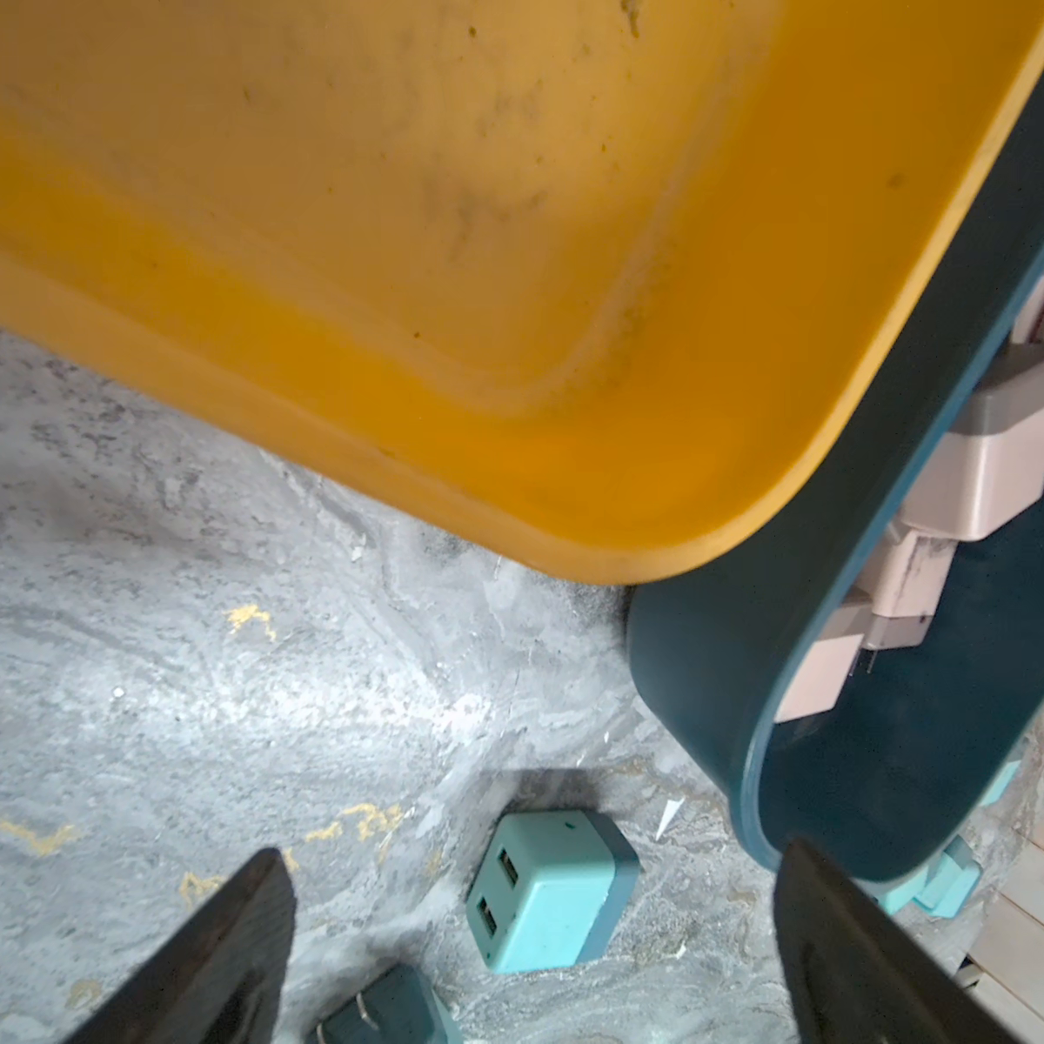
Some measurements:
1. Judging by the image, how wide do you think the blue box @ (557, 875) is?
54 mm
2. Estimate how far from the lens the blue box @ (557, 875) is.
180 mm
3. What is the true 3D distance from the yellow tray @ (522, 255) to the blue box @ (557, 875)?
165 mm
